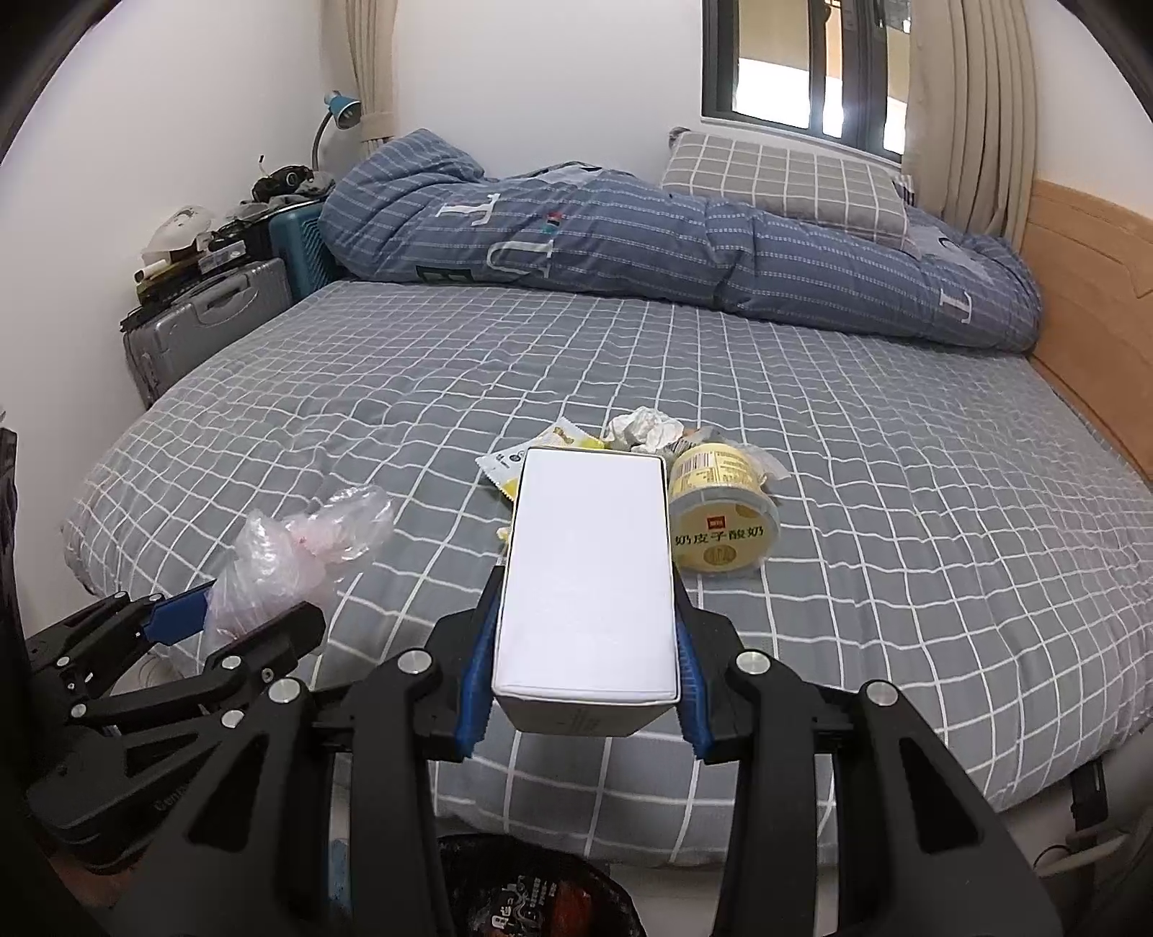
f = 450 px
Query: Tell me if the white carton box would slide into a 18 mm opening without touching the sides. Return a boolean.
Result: false
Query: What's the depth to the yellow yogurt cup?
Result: The yellow yogurt cup sits 275 mm from the camera.
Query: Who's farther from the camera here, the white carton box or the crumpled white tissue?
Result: Between the white carton box and the crumpled white tissue, the one lying at greater depth is the crumpled white tissue.
